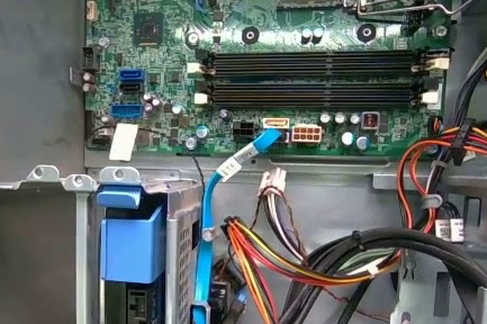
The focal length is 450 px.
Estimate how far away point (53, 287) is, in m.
0.299
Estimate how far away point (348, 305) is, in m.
0.313
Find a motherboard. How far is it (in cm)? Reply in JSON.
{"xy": [228, 34], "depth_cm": 30.5}
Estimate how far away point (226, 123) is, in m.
0.310
